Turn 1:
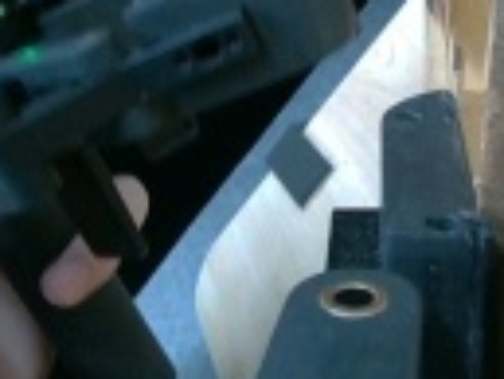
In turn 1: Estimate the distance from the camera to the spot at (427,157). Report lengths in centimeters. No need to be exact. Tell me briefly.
10 centimeters.
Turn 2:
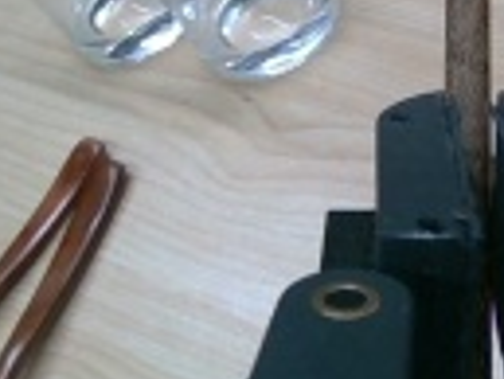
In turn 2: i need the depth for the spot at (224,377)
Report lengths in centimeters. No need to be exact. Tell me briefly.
Approximately 28 centimeters.
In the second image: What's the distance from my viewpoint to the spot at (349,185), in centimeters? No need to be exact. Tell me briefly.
Approximately 31 centimeters.
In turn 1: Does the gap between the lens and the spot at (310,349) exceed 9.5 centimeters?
No.
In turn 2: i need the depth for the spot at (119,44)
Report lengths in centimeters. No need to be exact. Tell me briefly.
The camera is 39 centimeters from the spot at (119,44).
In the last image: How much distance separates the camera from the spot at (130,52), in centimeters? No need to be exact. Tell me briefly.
About 39 centimeters from the camera.
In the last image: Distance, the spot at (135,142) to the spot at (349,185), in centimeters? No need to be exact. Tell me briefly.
They're about 10 centimeters apart.
